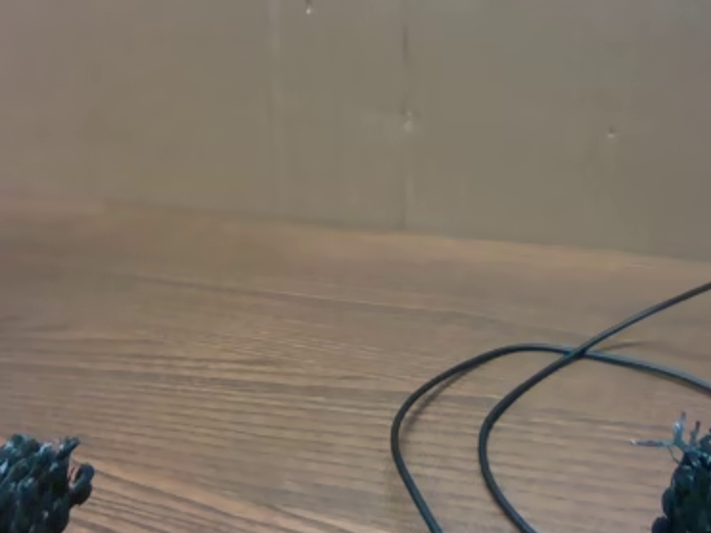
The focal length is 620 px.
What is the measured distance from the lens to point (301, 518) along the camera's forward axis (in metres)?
0.334

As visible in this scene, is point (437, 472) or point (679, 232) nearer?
point (437, 472)

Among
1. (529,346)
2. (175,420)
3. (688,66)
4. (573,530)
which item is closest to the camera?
(573,530)

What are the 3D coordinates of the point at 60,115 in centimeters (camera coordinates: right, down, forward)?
(-35.4, -18.1, 75.1)

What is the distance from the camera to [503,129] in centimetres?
58.0

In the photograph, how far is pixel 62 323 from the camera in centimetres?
53.1

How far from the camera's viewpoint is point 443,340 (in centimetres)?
47.5

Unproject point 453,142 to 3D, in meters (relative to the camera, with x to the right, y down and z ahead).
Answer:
(0.096, -0.121, 0.601)

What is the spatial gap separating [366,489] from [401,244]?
324mm

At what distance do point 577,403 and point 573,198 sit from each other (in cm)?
24.9

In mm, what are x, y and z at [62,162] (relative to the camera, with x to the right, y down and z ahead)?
(-365, -131, 781)

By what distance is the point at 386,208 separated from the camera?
656 mm

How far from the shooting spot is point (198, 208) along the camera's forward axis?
740mm

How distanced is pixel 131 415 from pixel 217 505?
10.8 cm

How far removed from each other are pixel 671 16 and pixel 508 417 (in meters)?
0.355

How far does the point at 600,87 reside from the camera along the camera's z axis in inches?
21.00

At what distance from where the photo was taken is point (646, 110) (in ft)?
1.736

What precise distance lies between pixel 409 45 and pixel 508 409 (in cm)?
35.0

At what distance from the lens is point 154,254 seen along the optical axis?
2.118 feet

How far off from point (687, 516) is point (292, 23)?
0.593 meters

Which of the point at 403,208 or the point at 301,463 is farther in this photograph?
the point at 403,208

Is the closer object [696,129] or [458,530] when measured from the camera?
[458,530]

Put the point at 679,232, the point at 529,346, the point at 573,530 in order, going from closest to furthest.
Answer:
the point at 573,530 < the point at 529,346 < the point at 679,232
